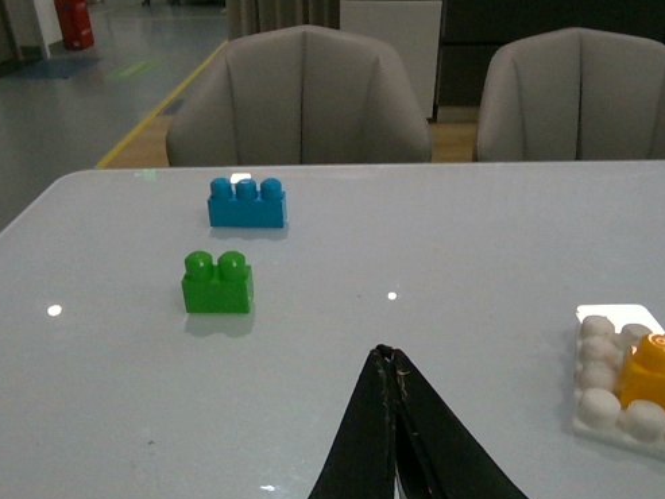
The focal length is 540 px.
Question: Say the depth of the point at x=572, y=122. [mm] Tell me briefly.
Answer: The point at x=572, y=122 is at a depth of 1026 mm.

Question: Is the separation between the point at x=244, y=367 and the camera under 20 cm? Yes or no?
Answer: No.

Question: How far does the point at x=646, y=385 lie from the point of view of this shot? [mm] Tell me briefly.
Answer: The point at x=646, y=385 sits 400 mm from the camera.

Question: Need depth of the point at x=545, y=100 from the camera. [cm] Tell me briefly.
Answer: The distance from the camera to the point at x=545, y=100 is 101.7 cm.

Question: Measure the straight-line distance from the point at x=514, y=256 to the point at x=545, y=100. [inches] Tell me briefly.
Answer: A string stretched from the point at x=514, y=256 to the point at x=545, y=100 would measure 20.4 in.

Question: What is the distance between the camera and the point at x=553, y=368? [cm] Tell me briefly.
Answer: The range from the camera to the point at x=553, y=368 is 47.3 cm.

